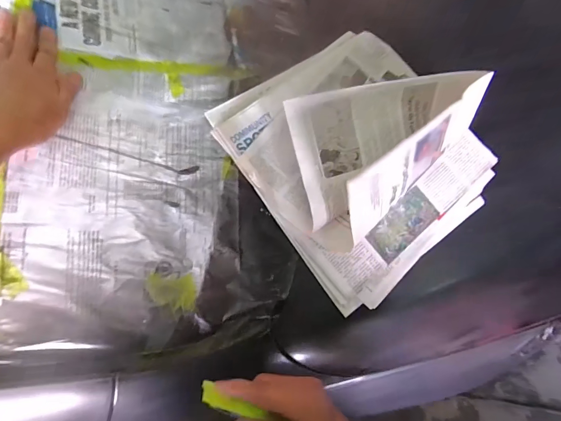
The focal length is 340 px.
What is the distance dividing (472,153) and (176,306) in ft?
1.566

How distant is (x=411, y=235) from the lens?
18.87 inches

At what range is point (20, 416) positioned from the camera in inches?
14.23

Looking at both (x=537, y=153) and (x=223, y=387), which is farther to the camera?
(x=537, y=153)

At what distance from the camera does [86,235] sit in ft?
1.281

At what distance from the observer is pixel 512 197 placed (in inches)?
29.37

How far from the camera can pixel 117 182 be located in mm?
417

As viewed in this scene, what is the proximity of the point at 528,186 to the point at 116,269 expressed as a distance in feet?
2.630

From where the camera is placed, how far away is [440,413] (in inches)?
50.03

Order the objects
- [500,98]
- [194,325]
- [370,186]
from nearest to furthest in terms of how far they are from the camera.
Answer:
[370,186], [194,325], [500,98]

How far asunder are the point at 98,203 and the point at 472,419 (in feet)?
4.774

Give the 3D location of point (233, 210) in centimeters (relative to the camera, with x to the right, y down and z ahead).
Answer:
(-6.3, 0.0, 45.7)

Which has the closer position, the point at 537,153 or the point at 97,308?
the point at 97,308

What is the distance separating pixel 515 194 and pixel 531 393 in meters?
0.931

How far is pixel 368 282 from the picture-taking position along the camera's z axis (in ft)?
1.505

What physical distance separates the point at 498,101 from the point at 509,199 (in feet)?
1.030

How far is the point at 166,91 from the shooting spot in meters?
0.470

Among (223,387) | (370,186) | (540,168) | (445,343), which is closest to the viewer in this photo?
(223,387)

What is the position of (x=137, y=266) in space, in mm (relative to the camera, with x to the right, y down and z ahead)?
(-173, 67, 408)

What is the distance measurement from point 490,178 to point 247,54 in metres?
0.420

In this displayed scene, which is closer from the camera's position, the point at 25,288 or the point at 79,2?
the point at 25,288

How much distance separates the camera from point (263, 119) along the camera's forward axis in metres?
0.475

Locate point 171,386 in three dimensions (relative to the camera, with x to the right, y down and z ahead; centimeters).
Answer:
(-13.5, 21.8, 41.9)
